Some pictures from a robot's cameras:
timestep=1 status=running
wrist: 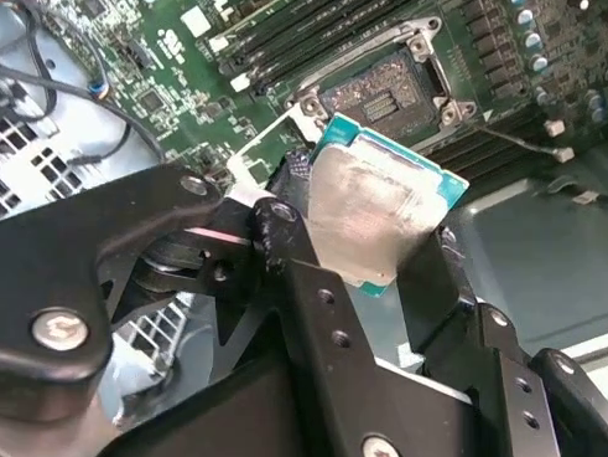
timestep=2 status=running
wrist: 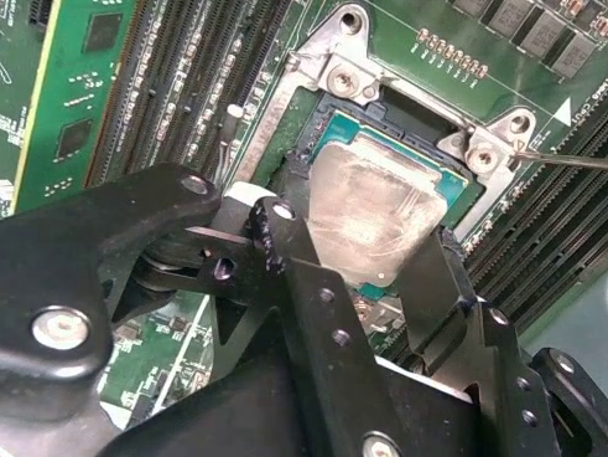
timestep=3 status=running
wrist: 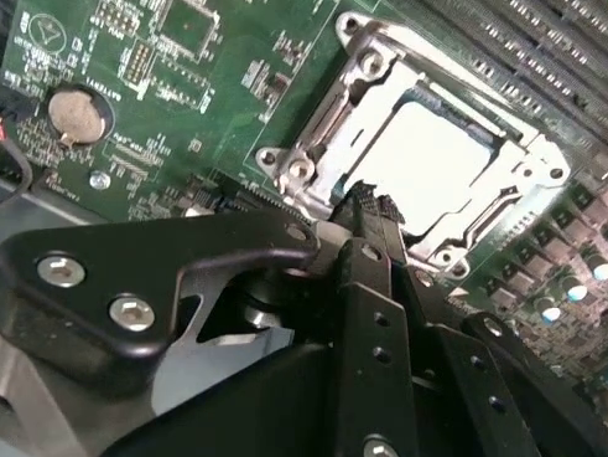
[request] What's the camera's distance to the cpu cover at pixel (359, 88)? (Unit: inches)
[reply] 6.6
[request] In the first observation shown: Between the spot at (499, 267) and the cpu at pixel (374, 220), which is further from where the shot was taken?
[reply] spot at (499, 267)
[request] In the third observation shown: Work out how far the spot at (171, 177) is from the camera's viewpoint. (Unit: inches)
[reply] 7.8
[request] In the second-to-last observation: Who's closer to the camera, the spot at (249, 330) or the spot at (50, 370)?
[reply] spot at (50, 370)
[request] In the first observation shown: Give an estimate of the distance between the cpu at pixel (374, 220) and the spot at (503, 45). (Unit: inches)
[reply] 7.5
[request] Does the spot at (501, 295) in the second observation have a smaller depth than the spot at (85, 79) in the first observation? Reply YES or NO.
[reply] YES
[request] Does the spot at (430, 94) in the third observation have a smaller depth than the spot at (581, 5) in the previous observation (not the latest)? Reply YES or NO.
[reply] NO
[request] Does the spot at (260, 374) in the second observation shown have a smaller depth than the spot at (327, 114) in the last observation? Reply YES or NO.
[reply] YES
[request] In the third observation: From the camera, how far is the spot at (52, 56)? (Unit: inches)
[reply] 7.0
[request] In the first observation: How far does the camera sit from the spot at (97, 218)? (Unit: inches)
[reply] 3.3
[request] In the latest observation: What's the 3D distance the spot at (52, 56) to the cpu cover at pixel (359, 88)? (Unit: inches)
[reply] 4.2
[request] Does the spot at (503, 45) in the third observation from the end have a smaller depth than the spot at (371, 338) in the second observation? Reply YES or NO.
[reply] NO
